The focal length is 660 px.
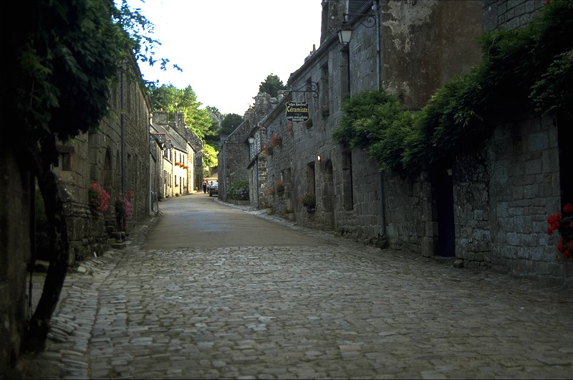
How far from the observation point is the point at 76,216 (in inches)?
418

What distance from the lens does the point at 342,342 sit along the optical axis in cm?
570

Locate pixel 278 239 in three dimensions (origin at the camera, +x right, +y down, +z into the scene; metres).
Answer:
(-0.20, 1.27, 17.12)

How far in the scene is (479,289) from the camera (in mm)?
9070

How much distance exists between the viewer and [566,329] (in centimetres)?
627

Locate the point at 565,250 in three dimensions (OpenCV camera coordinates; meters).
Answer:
(3.71, 0.81, 8.77)

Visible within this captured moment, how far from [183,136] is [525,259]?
6587 centimetres

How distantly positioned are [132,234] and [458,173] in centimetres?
1035

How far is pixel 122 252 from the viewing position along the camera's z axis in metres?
14.3

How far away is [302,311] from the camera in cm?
723

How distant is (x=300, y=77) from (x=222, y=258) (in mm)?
12880

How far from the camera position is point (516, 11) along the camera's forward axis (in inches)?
415

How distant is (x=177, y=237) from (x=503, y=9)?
401 inches

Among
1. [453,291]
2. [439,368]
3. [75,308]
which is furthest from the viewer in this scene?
[453,291]

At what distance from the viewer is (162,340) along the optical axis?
19.2ft

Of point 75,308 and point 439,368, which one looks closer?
point 439,368

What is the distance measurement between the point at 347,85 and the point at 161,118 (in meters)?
58.9

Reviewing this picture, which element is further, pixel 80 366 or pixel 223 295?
pixel 223 295

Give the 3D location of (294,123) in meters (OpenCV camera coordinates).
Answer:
(0.29, -2.56, 25.45)

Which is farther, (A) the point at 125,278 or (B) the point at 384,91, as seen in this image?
(B) the point at 384,91

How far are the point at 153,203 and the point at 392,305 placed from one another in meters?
29.0

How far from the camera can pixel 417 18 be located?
16.8 meters

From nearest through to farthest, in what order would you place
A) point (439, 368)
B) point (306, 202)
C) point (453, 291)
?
point (439, 368) → point (453, 291) → point (306, 202)
